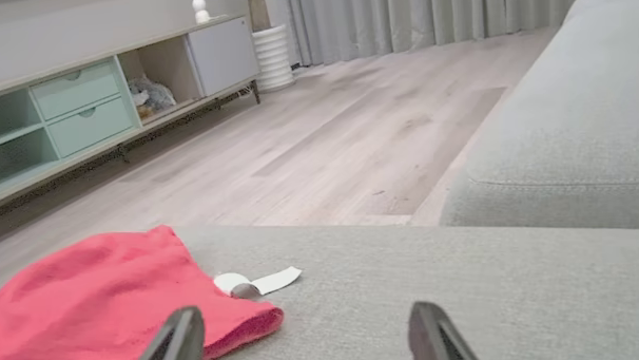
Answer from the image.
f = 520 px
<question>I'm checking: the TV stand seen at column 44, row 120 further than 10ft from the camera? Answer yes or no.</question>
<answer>no</answer>
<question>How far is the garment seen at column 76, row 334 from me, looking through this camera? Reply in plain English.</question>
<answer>I'd say 0.9ft.</answer>
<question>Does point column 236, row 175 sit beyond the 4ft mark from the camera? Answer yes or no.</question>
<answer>yes</answer>
